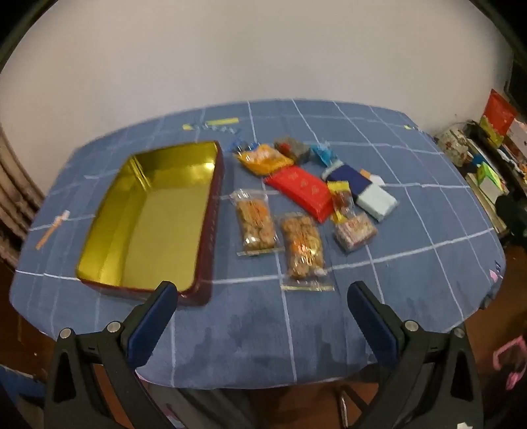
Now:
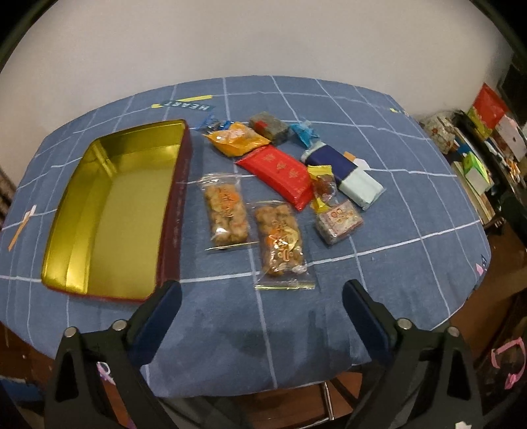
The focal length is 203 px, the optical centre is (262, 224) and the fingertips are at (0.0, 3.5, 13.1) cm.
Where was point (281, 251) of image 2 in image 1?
[304, 256]
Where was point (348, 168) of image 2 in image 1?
[364, 184]
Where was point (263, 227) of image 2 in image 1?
[289, 236]
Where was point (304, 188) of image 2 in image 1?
[324, 202]
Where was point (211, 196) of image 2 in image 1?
[243, 209]
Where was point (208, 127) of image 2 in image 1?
[237, 148]
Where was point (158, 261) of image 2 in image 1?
[196, 264]
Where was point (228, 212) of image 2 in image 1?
[258, 223]
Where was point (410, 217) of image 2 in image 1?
[423, 227]
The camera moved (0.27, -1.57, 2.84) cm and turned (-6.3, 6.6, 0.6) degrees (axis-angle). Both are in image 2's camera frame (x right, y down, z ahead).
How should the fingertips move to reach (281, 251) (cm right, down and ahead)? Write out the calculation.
Same point in image 1: (304, 256)
Lens distortion: small
Corrected for the turn = (304, 256) rotated by (6.3, -6.6, -0.6) degrees = (280, 233)
Parallax in y = 233 - 251 = -18 px
Pixels from centre = 233 - 224 = 9 px
Depth = (focal length × move down - pixels from centre × move ahead) / parallax = (203 × (-1.57) - 9 × 2.84) / (-18) = (-318.71 - 25.56) / (-18) = -344.27 / (-18) = 19.1 cm
Right of the camera = (x - centre x) × depth / focal length = (281 - 262) × 19.1 / 203 = 1.8 cm
Down from the camera = (y - centre y) × depth / focal length = (251 - 224) × 19.1 / 203 = 2.5 cm
Offset = (right, down, depth) - fingertips = (1.8, 2.5, 19.1) - (0.0, 3.5, 13.1) = (1.8, -1.0, 6.0) cm
Between the fingers? no
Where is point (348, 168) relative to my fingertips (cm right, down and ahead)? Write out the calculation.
Same point in image 1: (364, 184)
Lens distortion: too large to triangulate
Estimated depth ≈ 25.9 cm
Right of the camera ≈ 12.1 cm
Down from the camera ≈ -7.8 cm
Offset = (right, down, depth) - fingertips = (12.1, -7.8, 25.9) - (0.0, 3.5, 13.1) = (12.1, -11.3, 12.8) cm
Between the fingers? no
